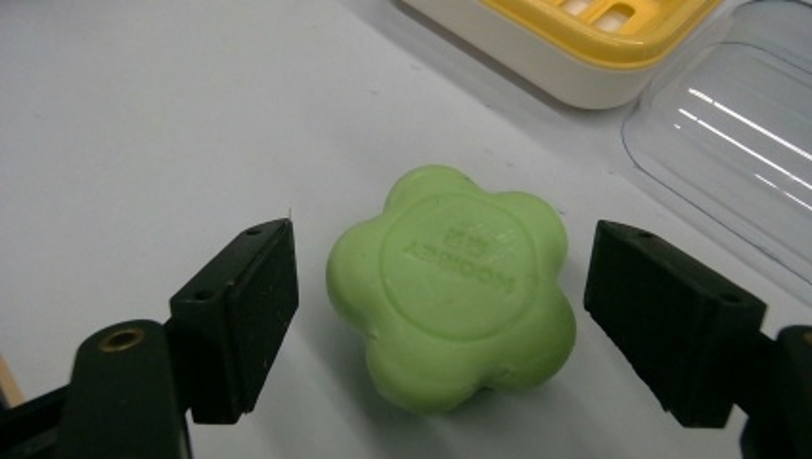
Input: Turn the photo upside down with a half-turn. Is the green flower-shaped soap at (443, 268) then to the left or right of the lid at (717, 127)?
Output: right
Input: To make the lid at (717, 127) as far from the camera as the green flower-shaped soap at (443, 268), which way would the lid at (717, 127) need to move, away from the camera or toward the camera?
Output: toward the camera
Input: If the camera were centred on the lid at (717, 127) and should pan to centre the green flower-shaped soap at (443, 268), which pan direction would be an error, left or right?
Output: right
